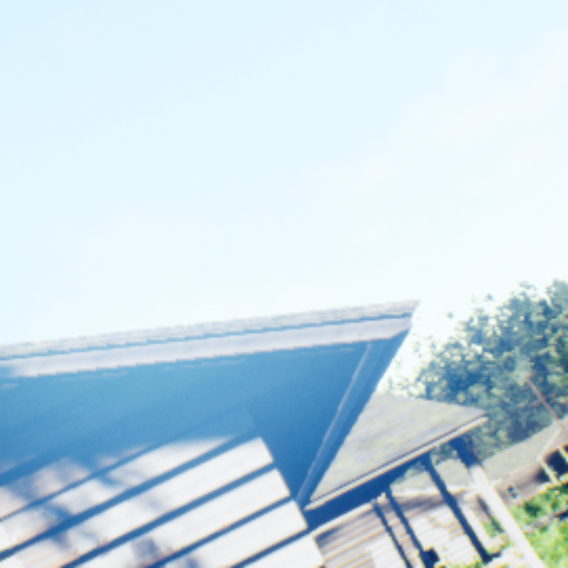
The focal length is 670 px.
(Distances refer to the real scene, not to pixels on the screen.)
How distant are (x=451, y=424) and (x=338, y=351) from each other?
10.5 meters

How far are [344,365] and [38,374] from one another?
2.38m

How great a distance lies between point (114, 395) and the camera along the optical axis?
4991mm

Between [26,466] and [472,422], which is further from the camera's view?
[472,422]

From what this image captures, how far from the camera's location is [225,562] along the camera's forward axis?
458 centimetres

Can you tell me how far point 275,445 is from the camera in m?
7.06

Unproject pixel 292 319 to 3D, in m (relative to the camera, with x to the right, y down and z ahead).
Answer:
(0.02, 0.25, 4.69)

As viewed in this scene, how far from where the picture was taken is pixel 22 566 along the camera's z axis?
4.45 m

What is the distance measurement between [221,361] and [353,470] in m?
10.2

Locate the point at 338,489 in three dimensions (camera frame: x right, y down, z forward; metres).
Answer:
(0.94, 4.11, 14.11)

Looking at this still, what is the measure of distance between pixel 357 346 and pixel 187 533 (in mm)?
1832

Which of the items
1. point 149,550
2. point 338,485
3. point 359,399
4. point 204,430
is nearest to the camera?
point 149,550

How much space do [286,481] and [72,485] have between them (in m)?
5.49

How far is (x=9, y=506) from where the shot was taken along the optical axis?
15.1 feet

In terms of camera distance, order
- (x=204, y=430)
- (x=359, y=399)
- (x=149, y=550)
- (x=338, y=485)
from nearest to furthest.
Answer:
(x=149, y=550) < (x=204, y=430) < (x=359, y=399) < (x=338, y=485)

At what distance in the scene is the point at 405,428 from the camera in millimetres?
16057

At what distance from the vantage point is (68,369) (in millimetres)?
4515

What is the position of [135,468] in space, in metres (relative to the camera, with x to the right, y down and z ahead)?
(-1.10, 1.33, 4.78)

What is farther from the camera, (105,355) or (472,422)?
(472,422)

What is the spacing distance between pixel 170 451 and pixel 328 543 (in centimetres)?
2642

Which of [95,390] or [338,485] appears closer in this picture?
[95,390]

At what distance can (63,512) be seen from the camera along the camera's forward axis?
4.62m

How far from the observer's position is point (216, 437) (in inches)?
194
